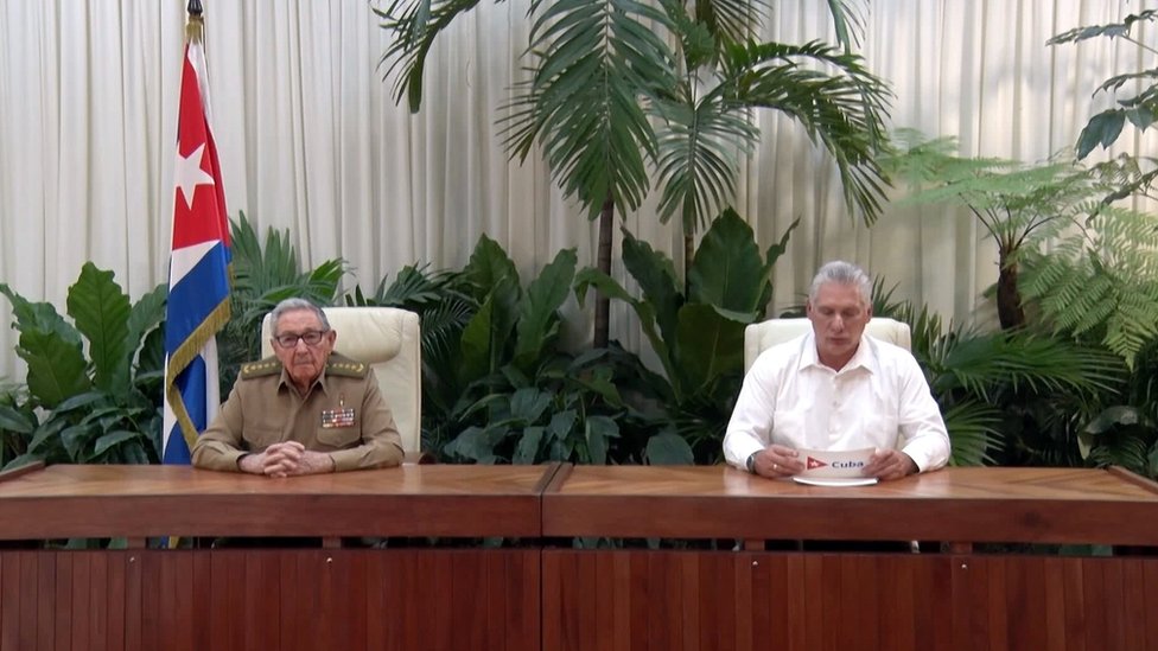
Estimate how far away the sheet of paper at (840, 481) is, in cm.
229.3
